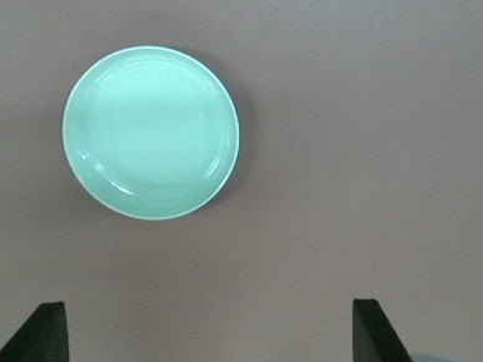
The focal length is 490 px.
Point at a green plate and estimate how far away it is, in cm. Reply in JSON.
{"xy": [150, 134], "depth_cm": 56.3}
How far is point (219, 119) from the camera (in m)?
0.56
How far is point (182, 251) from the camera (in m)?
0.59
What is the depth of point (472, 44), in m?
0.54
